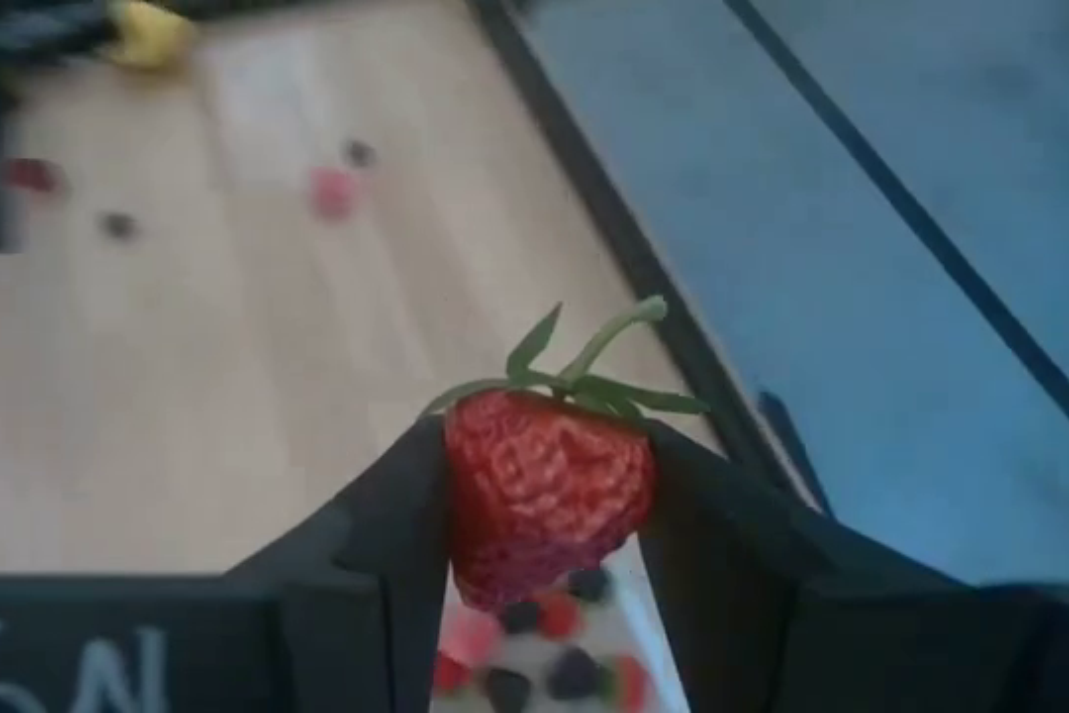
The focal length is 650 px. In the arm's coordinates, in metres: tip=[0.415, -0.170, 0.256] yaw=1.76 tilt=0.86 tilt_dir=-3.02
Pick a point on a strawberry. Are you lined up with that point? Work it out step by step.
Strawberry: at (545, 486)
Going straight down, the gripper lands at: (534, 463)
Offset right in the picture ≈ -0.002 m
Offset up in the picture ≈ -0.010 m
Picture right, in the arm's axes = (cos(yaw), sin(yaw)) = (cos(1.76), sin(1.76)) = (-0.188, 0.982)
Picture up, in the arm's axes = (-sin(yaw), cos(yaw)) = (-0.982, -0.188)
Move = offset right × picture right + offset up × picture up = -0.002 × (-0.188, 0.982) + (-0.010) × (-0.982, -0.188) = (0.010, 0.000) m
Goal = tip + move = (0.415, -0.170) + (0.010, 0.000) = (0.425, -0.170) m
Length of the move = √(0.010² + 0.000²) = 0.010 m
Lined up (within 0.02 m)? 0.010 < 0.02, so yes
